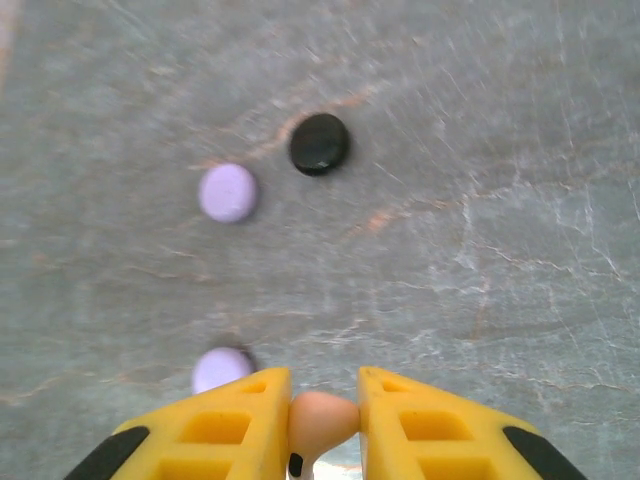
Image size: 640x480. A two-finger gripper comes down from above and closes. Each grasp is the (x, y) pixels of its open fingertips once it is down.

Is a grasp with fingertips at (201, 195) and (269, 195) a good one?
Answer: Yes

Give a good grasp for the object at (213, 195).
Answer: [[218, 233], [250, 158]]

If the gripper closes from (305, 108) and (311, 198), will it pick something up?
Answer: Yes

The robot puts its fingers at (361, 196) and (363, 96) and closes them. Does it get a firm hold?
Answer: No

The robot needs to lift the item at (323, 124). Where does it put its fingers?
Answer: [[292, 182], [353, 114]]

